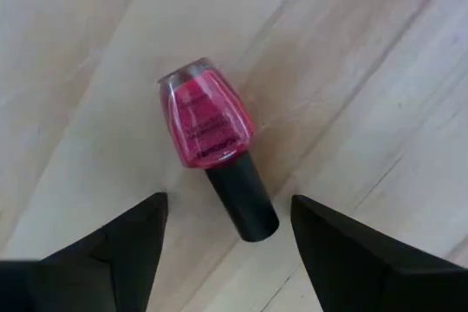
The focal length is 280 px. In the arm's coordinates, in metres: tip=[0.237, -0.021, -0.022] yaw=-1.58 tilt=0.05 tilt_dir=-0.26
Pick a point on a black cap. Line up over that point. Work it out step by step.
Black cap: at (235, 180)
Where the gripper would land: (229, 206)
Error right in the picture ≈ -0.001 m
Error up in the picture ≈ 0.019 m
Picture right, in the arm's axes = (cos(yaw), sin(yaw)) = (cos(-1.58), sin(-1.58)) = (-0.009, -1.000)
Picture up, in the arm's axes = (-sin(yaw), cos(yaw)) = (1.000, -0.009)
Move = error right × picture right + error up × picture up = -0.001 × (-0.009, -1.000) + 0.019 × (1.000, -0.009) = (0.019, 0.001) m
New position = tip + move = (0.237, -0.021) + (0.019, 0.001) = (0.256, -0.020) m
Distance to move = √(0.019² + 0.001²) = 0.019 m
Already lined up (within 0.02 m)? 0.019 < 0.02, so yes
